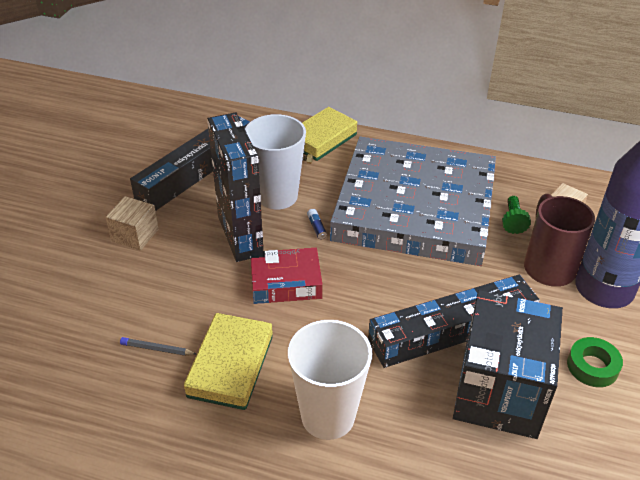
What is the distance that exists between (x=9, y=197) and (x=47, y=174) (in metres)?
0.068

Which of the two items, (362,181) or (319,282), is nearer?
(319,282)

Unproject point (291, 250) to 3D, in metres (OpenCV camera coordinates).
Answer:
(-0.037, 0.014, 1.004)

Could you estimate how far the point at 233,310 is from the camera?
3.165 feet

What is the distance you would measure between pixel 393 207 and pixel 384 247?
5.8 cm

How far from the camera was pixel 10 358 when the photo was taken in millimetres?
908

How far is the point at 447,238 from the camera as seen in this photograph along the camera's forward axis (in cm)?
100.9

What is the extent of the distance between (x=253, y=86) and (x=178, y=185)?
1808 millimetres

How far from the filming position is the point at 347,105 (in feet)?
9.080

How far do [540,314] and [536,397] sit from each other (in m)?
0.095

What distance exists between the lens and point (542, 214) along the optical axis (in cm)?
99.1

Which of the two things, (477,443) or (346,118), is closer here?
(477,443)

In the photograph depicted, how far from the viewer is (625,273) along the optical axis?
3.046ft

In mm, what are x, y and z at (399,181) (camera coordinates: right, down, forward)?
(113, -83, 1094)

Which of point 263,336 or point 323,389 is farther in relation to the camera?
point 263,336

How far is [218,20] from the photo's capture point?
3217 mm

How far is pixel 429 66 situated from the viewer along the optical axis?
2966 mm
